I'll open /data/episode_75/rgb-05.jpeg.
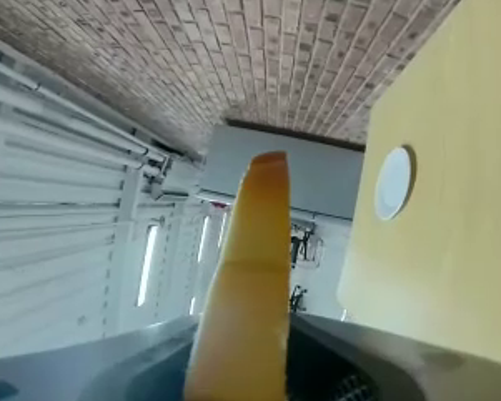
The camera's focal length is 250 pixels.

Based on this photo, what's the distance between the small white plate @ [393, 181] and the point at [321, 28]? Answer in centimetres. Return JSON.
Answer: {"answer_cm": 55.7}
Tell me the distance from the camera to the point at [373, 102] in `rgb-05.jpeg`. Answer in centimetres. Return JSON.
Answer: {"answer_cm": 109.2}
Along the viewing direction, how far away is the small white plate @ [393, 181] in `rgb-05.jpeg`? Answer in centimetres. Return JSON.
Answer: {"answer_cm": 48.1}
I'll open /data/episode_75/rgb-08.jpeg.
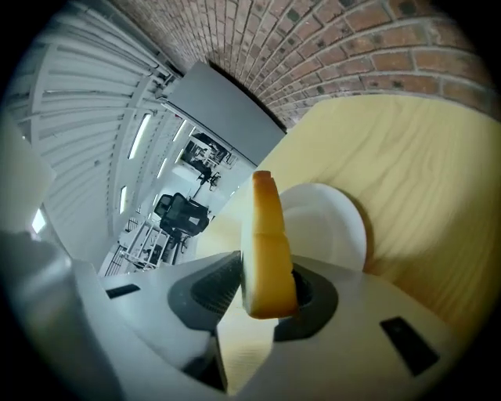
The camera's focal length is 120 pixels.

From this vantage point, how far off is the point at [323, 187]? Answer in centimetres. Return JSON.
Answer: {"answer_cm": 11.5}
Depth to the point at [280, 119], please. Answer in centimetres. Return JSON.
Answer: {"answer_cm": 111.4}
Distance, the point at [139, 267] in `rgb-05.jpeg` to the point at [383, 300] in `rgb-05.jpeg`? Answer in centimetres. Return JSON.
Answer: {"answer_cm": 413.2}
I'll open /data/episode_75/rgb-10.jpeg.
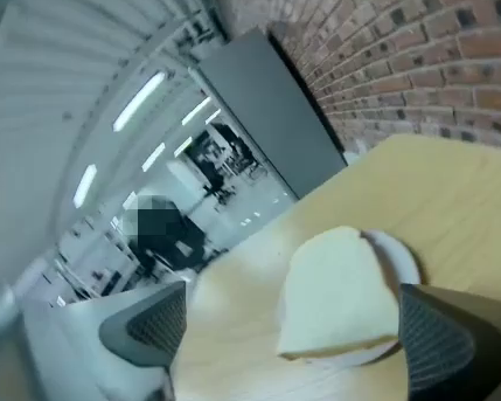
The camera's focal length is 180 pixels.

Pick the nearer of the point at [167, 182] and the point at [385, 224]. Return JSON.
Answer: {"answer": "point at [385, 224]"}
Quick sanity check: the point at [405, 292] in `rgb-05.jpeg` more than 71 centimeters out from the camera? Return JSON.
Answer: {"answer": false}
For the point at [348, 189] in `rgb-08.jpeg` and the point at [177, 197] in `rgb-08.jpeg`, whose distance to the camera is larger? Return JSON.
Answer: {"answer": "point at [177, 197] in `rgb-08.jpeg`"}
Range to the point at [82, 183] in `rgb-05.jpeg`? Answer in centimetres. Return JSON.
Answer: {"answer_cm": 241.4}
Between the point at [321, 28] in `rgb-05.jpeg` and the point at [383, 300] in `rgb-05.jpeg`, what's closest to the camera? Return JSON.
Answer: {"answer": "point at [383, 300] in `rgb-05.jpeg`"}
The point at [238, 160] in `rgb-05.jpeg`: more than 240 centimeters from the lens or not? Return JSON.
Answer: {"answer": false}
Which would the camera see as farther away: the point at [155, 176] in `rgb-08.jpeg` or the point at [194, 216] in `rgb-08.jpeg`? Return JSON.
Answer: {"answer": "point at [155, 176] in `rgb-08.jpeg`"}
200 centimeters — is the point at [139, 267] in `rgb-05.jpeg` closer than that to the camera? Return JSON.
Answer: {"answer": false}
